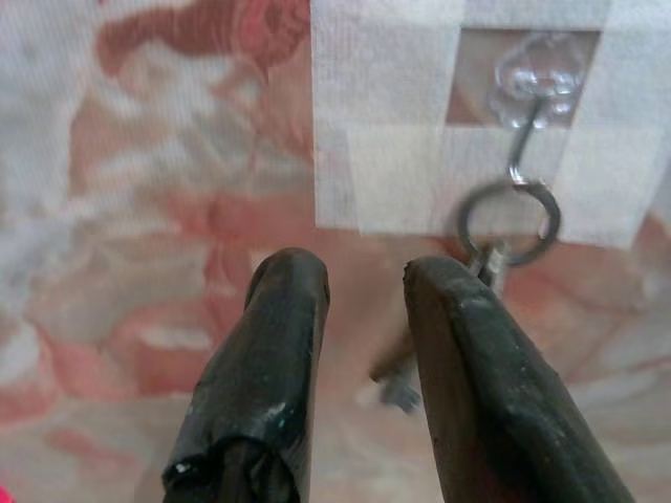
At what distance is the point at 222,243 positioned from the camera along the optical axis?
141mm

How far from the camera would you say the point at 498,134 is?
11.7 cm

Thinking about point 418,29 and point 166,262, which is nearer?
point 418,29

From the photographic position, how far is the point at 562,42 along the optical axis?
0.10m

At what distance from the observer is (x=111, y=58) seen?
10.8 centimetres

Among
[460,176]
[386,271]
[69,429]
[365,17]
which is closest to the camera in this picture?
[365,17]

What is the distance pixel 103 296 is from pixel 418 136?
0.383 ft

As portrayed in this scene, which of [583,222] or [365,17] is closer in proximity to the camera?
[365,17]

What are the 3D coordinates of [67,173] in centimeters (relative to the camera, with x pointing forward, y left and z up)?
(12.4, 7.8, 2.1)

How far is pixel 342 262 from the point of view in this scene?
0.470 feet

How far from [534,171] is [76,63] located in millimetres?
129

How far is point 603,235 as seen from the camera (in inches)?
5.31

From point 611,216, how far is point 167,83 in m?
0.14

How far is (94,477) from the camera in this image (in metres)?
0.20

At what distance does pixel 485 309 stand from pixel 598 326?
0.12 meters

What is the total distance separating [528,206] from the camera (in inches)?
5.06

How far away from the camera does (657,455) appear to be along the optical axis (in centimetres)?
22.3

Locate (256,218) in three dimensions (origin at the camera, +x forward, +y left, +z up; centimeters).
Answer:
(13.6, 2.4, 0.9)

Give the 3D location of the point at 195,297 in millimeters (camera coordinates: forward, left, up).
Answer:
(153, 50, -19)

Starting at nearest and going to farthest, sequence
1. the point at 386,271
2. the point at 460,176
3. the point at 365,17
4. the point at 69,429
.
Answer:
the point at 365,17 → the point at 460,176 → the point at 386,271 → the point at 69,429

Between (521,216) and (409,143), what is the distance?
4.4cm
